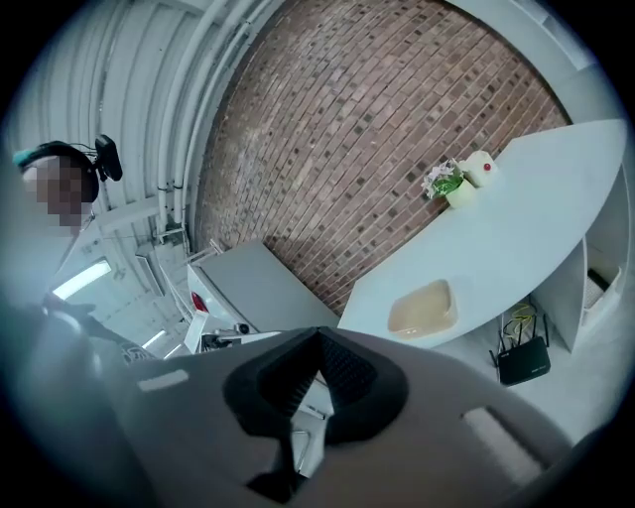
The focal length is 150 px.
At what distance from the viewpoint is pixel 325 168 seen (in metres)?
0.74

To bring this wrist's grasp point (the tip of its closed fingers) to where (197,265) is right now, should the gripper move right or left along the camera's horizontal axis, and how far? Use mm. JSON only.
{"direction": "left", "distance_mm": 639}

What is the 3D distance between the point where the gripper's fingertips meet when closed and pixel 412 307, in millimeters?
310

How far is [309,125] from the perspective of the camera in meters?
0.67

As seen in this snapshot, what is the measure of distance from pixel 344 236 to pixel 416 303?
60.0 cm

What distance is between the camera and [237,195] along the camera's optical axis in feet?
3.58

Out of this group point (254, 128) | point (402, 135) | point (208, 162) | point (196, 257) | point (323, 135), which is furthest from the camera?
point (196, 257)

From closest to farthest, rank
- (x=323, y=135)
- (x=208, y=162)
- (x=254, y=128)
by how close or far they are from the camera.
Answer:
(x=323, y=135), (x=254, y=128), (x=208, y=162)

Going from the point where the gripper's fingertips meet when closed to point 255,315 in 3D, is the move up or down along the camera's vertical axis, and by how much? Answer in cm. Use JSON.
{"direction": "down", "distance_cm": 26.9}

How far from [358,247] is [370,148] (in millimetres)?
528

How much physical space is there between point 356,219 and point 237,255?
2.484 feet

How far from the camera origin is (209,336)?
0.17 meters

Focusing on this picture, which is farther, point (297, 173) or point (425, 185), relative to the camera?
point (297, 173)

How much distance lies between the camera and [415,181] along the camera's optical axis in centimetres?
58.7

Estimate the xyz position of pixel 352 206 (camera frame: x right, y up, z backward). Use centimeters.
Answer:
(18.8, 25.5, -76.9)

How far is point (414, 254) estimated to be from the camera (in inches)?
22.10

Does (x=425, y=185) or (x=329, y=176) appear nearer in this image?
(x=425, y=185)

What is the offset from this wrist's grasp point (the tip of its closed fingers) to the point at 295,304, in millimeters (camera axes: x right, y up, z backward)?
(-137, -266, -824)

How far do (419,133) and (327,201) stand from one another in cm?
57.3

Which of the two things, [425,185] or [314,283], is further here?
[314,283]

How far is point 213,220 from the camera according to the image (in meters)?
1.38

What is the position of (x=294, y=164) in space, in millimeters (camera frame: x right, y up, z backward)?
(-138, 532, -798)

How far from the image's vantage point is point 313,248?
3.246 ft

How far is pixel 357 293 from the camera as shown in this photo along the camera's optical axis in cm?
76.8

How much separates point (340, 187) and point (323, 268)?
533 mm

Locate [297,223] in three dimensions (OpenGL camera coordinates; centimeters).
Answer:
(-13.4, 20.1, -96.0)

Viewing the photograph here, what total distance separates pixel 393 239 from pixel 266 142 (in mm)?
974
